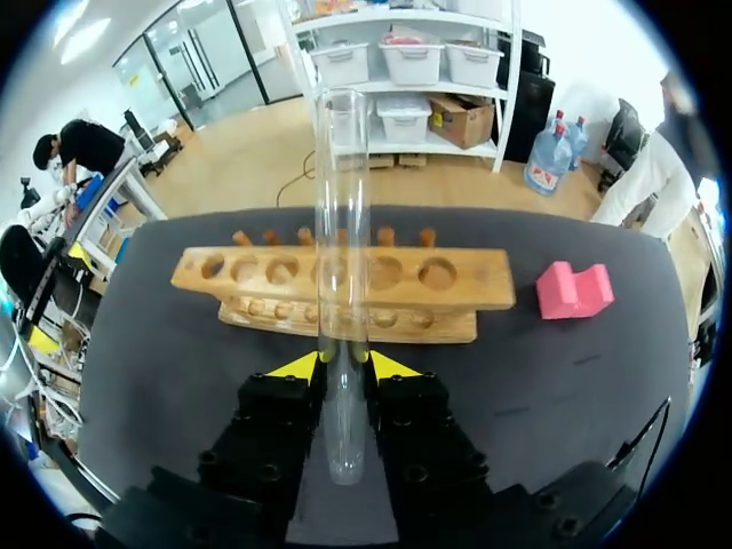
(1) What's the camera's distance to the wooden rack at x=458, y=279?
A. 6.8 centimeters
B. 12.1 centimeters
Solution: B
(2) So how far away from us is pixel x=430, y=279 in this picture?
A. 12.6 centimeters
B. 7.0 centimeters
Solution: A
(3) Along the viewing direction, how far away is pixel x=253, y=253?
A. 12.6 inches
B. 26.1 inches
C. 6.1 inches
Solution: C
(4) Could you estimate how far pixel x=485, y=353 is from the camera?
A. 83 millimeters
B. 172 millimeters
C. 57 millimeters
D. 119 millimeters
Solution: B
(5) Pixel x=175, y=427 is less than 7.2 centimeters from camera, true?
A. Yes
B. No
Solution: B
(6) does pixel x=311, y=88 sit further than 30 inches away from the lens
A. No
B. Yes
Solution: B
